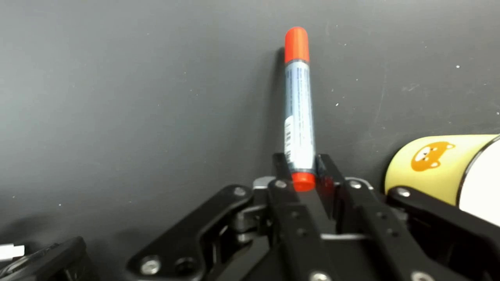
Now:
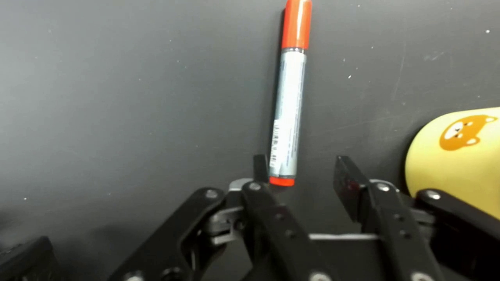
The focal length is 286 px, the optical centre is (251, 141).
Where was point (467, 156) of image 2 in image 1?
[431, 177]
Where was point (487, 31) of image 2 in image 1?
[457, 66]
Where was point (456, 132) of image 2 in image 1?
[424, 156]
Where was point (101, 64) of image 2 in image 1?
[127, 92]
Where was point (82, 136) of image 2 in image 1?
[109, 152]
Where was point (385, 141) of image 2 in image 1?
[367, 160]
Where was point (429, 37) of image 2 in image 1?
[406, 71]
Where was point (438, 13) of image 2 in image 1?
[414, 51]
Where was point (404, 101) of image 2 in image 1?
[385, 126]
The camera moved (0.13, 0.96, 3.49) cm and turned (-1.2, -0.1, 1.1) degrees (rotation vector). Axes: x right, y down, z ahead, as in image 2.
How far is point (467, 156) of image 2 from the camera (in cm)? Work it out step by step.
Same point in image 1: (431, 177)
Lens distortion: small
Corrected for the turn = (431, 177) rotated by (1.2, 0.1, -1.1) degrees = (432, 168)
Parallax in x = 432 − 467 = -35 px
Pixels from centre = 432 − 251 = 181 px
Depth = (focal length × move right − pixels from centre × move ahead) / parallax = (286 × 0.13 − 181 × 3.49) / (-35) = (37.18 − 631.69) / (-35) = -594.51 / (-35) = 17.0 cm
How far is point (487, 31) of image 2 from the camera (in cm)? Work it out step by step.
Same point in image 1: (457, 66)
Lens distortion: small
Corrected for the turn = (457, 66) rotated by (1.2, 0.1, -1.1) degrees = (457, 55)
Parallax in x = 457 − 487 = -30 px
Pixels from centre = 457 − 251 = 206 px
Depth = (focal length × move right − pixels from centre × move ahead) / parallax = (286 × 0.13 − 206 × 3.49) / (-30) = (37.18 − 718.94) / (-30) = -681.76 / (-30) = 22.7 cm
